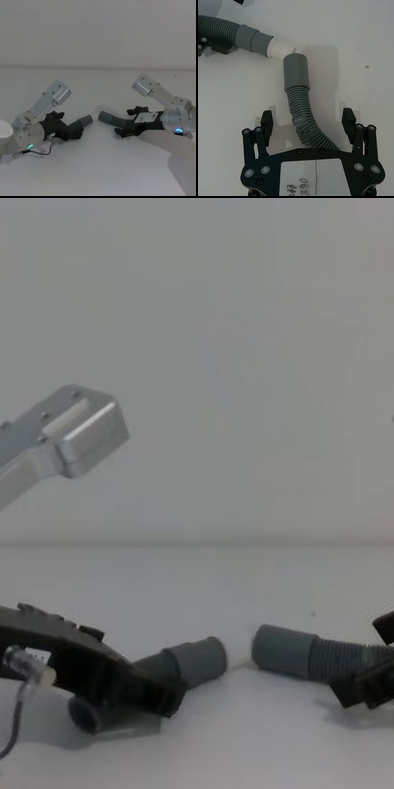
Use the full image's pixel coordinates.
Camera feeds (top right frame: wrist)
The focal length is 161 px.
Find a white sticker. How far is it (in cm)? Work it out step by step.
Position in the image: (315, 177)
Edge pixels: (280, 177), (345, 177)
Apparent span = 345 − 280 = 65 px
Actual span ≈ 4.0 cm
Depth = focal length × actual span / apparent span = 161 × 4.0 / 65 = 9.9 cm
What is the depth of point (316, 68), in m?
0.171
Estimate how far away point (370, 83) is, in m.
0.167
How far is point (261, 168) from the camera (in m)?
0.105
